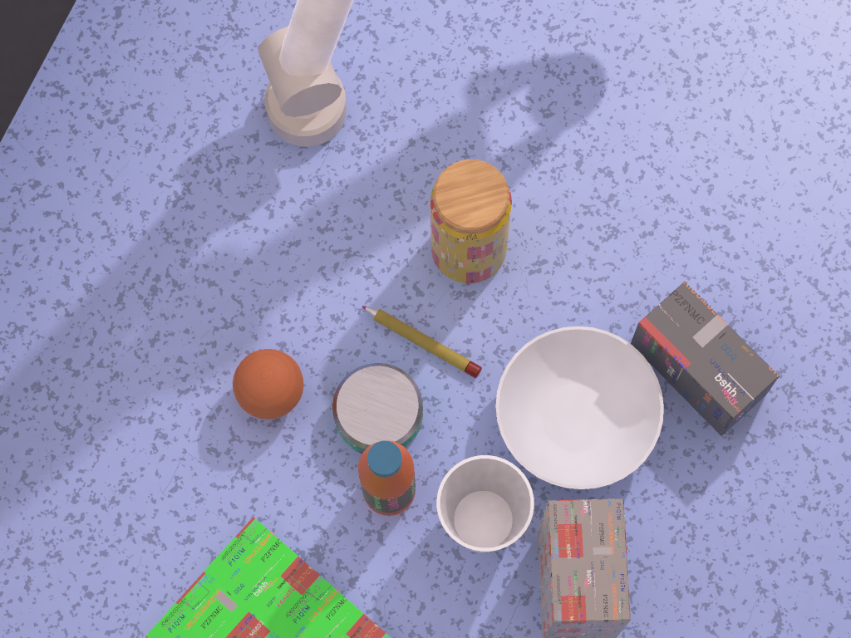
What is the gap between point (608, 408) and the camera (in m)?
1.70

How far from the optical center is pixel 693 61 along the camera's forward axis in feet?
5.93

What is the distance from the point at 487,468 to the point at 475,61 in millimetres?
438

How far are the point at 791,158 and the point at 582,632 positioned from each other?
0.54m

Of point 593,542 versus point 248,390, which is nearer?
point 593,542

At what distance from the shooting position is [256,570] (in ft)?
5.40

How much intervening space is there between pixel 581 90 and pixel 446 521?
0.47 metres

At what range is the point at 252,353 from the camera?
167.2 cm

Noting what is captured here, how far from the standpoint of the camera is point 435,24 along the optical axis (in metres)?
1.82

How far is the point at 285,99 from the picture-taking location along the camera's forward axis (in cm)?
167.4

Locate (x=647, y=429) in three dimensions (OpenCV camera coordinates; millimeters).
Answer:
(208, 104, 1666)

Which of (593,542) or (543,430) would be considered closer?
(593,542)

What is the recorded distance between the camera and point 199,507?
167.9 cm

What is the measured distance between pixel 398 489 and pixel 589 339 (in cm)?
24.8

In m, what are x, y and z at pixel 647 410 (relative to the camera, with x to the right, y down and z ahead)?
(0.209, 0.086, 1.674)

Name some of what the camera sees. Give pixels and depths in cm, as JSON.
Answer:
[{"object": "bottle", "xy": [387, 478], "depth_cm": 156.0}, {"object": "ball", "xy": [268, 384], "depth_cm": 164.5}]

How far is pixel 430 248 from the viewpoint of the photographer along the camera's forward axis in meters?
1.75
